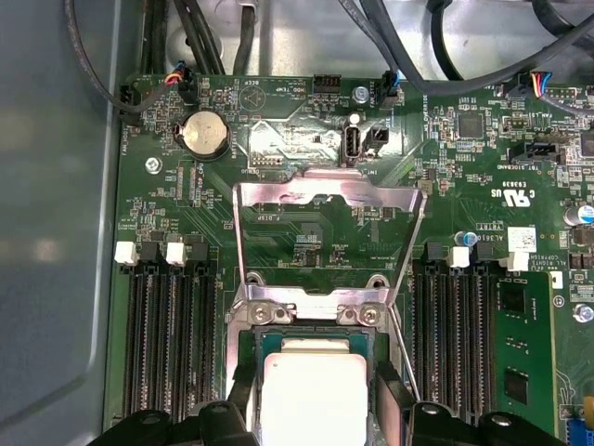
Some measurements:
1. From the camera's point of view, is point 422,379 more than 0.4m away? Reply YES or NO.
NO
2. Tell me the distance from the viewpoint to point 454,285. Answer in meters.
0.160m
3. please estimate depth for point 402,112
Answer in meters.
0.171m
